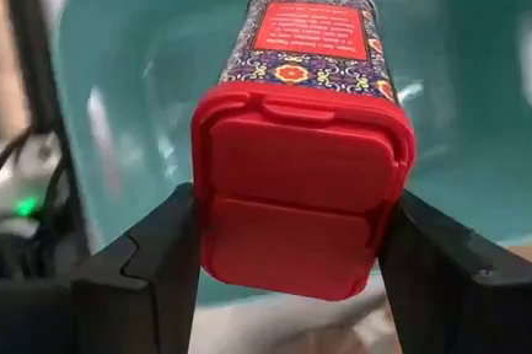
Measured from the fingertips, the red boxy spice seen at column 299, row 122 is 4 cm away.
